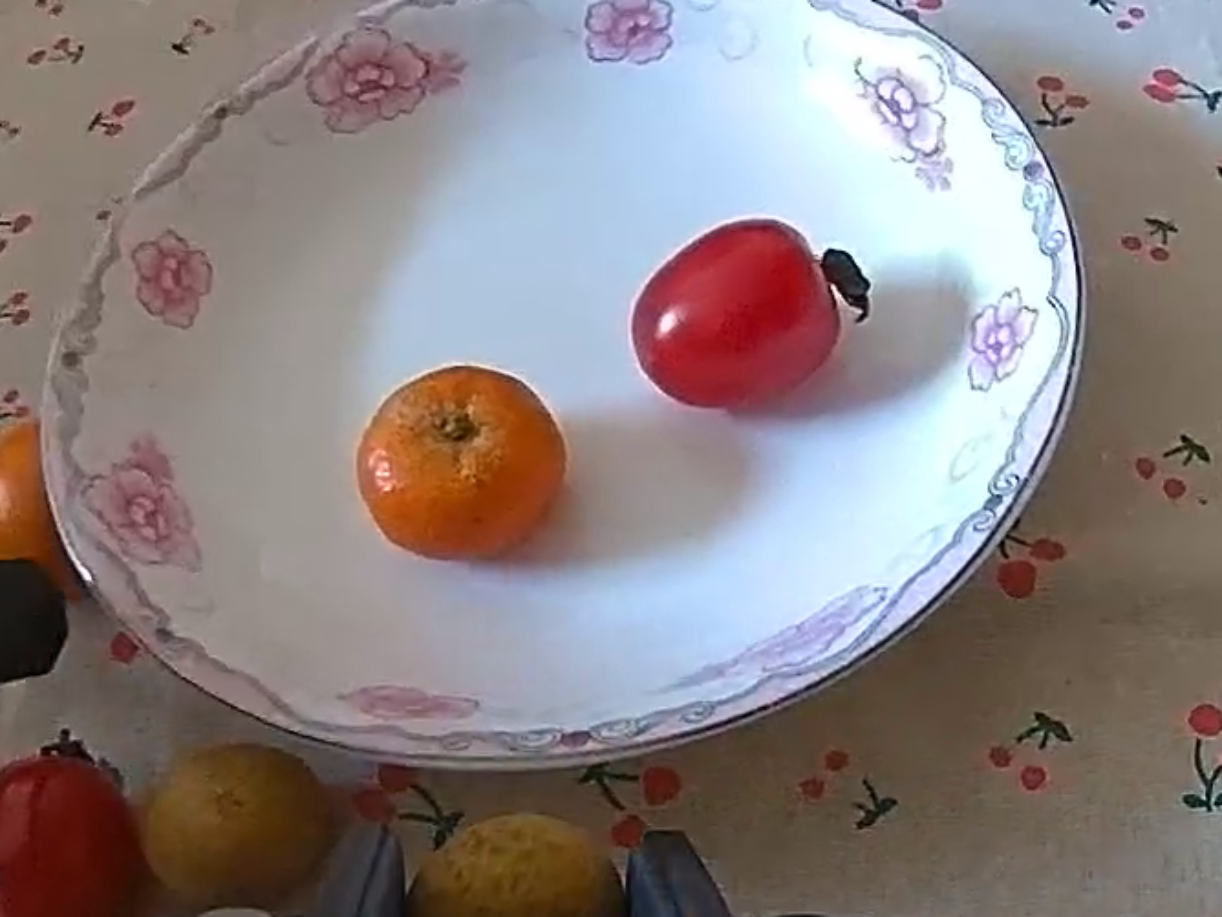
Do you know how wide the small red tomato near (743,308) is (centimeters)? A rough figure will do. 4 centimeters, roughly.
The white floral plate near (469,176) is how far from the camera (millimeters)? Roughly 285 millimeters.
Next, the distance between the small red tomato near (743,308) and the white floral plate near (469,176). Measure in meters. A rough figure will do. I get 0.09 meters.
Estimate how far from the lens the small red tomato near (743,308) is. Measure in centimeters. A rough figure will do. It's roughly 22 centimeters from the lens.
